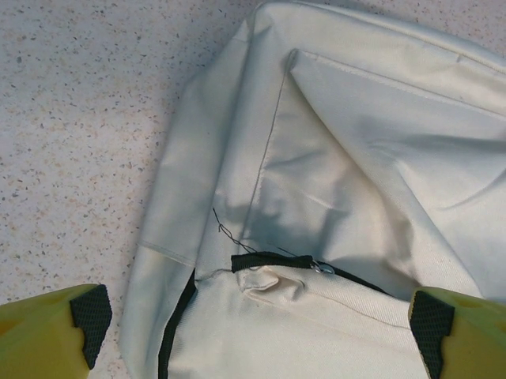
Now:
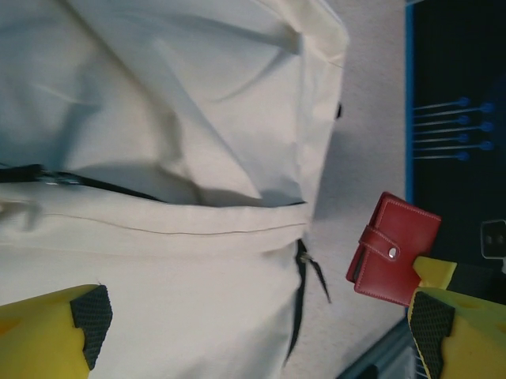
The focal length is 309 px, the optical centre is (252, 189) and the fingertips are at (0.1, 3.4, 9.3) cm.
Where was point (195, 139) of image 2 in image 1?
[424, 243]
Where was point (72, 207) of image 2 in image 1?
[327, 290]
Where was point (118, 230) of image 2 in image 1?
[354, 313]
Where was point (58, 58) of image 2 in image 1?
[324, 177]
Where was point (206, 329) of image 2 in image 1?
out of view
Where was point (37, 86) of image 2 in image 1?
[309, 197]
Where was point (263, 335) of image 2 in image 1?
out of view
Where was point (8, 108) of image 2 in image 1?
[290, 212]
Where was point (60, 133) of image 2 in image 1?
[320, 232]
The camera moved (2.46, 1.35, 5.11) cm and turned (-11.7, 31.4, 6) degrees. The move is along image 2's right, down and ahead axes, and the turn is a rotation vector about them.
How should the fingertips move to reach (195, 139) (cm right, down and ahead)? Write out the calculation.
Same point in image 1: (424, 243)
Lens distortion: small
Corrected for the turn = (424, 243) rotated by (11.7, -31.4, -6) degrees = (240, 168)
Shift in x = 240 − 195 = 45 px
Pixels from centre = 240 − 252 = -12 px
Depth = (focal length × move right − pixels from centre × move ahead) ÷ shift = (309 × 2.46 − (-12) × 5.11) ÷ 45 = (760.14 − (-61.32)) ÷ 45 = 821.46 ÷ 45 = 18.3 cm
Right of the camera = (x − centre x) × depth ÷ focal length = (195 − 252) × 18.3 ÷ 309 = -3.4 cm
Down from the camera = (y − centre y) × depth ÷ focal length = (139 − 189) × 18.3 ÷ 309 = -3.0 cm
From the fingertips = (right, down, depth) − fingertips = (-3.4, -3.0, 18.3) − (0.1, 3.4, 9.3) = (-3.5, -6.4, 9.0) cm
Between the fingers? no
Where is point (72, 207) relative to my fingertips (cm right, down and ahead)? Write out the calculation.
Same point in image 1: (327, 290)
Lens distortion: small
Corrected for the turn = (327, 290) rotated by (11.7, -31.4, -6) degrees = (160, 224)
Shift in x = 160 − 72 = 88 px
Pixels from centre = 160 − 252 = -92 px
Depth = (focal length × move right − pixels from centre × move ahead) ÷ shift = (309 × 2.46 − (-92) × 5.11) ÷ 88 = (760.14 − (-470.12)) ÷ 88 = 1230.26 ÷ 88 = 14.0 cm
Right of the camera = (x − centre x) × depth ÷ focal length = (72 − 252) × 14.0 ÷ 309 = -8.2 cm
Down from the camera = (y − centre y) × depth ÷ focal length = (207 − 189) × 14.0 ÷ 309 = 0.8 cm
From the fingertips = (right, down, depth) − fingertips = (-8.2, 0.8, 14.0) − (0.1, 3.4, 9.3) = (-8.3, -2.6, 4.7) cm
Between the fingers? no
